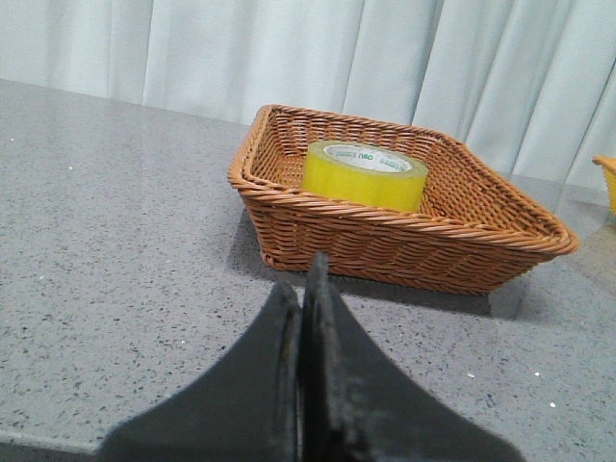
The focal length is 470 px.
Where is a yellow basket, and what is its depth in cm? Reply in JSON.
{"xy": [602, 163], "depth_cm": 63.1}
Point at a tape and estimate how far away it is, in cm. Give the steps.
Location: (356, 172)
Edges: (306, 162), (423, 186)
Apparent size = sqrt((423 - 306)^2 + (186 - 162)^2) = 119 px
True size: about 10.3 cm
Depth = focal length * true size / apparent size = 470 * 10.3 / 119 = 40.7 cm
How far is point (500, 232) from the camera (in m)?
0.300
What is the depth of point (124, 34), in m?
0.718
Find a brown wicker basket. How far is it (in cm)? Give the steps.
Location: (477, 233)
Edges: (230, 179), (569, 230)
Apparent size = sqrt((569 - 230)^2 + (230 - 179)^2) = 343 px
True size: about 23.5 cm
Depth = focal length * true size / apparent size = 470 * 23.5 / 343 = 32.2 cm
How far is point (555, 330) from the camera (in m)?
0.332
